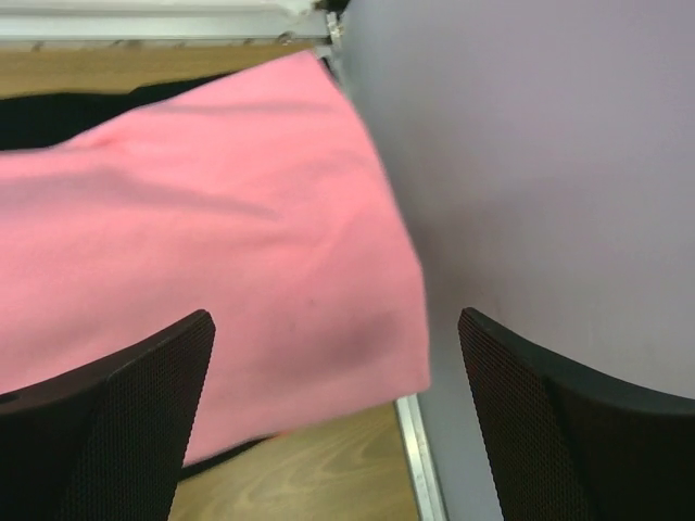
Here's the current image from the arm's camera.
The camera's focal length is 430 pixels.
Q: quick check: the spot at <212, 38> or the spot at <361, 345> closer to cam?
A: spot at <361, 345>
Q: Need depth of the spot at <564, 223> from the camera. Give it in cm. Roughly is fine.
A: 20
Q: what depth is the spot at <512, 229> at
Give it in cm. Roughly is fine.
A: 23
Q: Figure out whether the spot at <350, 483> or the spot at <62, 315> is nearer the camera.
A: spot at <62, 315>
